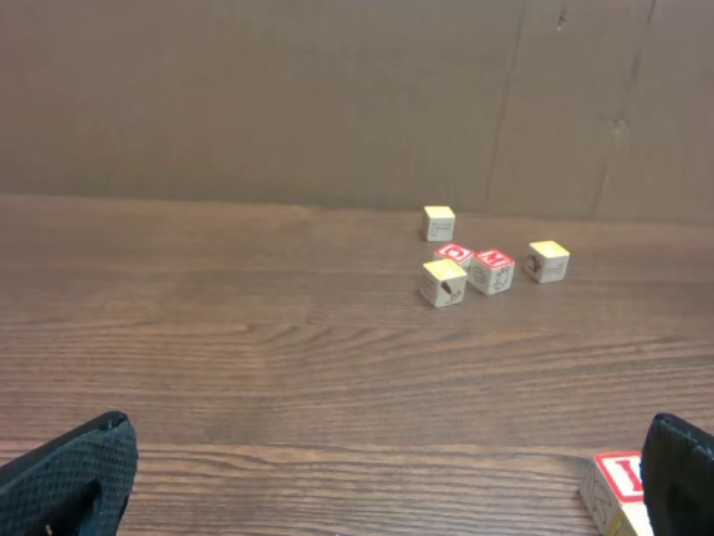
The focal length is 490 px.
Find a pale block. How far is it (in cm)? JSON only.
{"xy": [491, 262], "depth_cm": 45.2}
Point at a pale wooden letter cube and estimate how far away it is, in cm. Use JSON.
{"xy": [445, 276], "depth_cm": 42.5}
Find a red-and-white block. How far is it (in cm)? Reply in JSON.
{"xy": [610, 489], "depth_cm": 24.9}
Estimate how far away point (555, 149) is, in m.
0.59
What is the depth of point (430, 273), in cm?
43.2
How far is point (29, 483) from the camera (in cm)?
6.6
